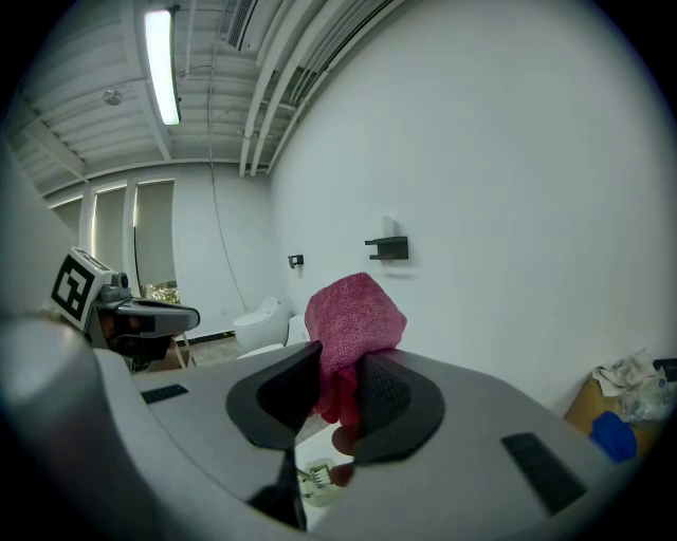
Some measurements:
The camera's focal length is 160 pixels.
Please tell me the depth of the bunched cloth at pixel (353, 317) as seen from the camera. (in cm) The bunched cloth at pixel (353, 317) sits about 9.2 centimetres away.
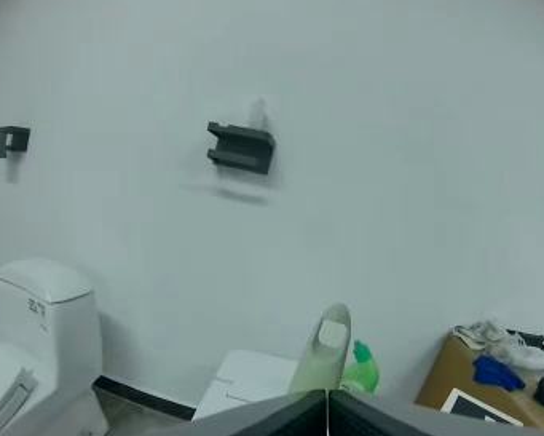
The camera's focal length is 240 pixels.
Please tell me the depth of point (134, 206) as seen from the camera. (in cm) Point (134, 206) sits about 74.9 centimetres away.
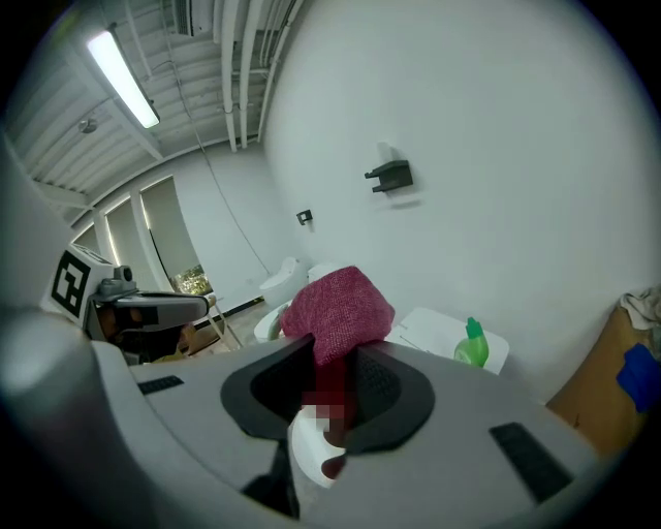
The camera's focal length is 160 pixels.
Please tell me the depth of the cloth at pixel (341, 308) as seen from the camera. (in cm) The cloth at pixel (341, 308) sits about 9.8 centimetres away.
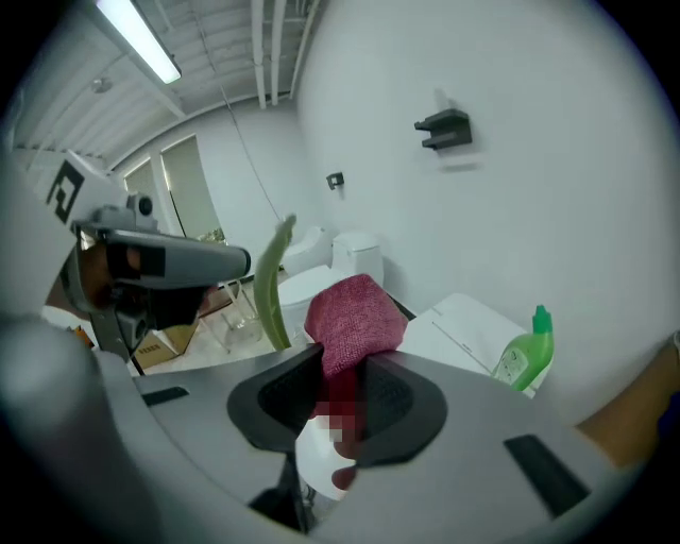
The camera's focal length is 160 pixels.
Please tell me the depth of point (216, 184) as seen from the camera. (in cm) Point (216, 184) sits about 162.3 centimetres away.
